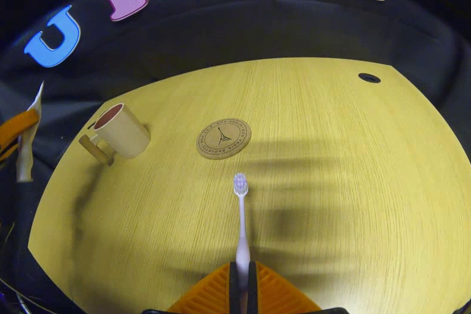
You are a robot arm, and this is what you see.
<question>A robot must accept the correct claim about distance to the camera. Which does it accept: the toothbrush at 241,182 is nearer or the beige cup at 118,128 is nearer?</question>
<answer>the toothbrush is nearer</answer>
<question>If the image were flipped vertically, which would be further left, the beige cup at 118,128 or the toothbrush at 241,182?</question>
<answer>the beige cup</answer>
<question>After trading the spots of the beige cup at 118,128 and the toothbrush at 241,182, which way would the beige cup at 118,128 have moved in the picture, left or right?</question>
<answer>right</answer>
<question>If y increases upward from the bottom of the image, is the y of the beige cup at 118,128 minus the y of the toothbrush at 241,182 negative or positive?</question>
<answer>positive</answer>
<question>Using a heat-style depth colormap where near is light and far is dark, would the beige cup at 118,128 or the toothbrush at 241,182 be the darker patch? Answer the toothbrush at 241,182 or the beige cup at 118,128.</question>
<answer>the beige cup</answer>
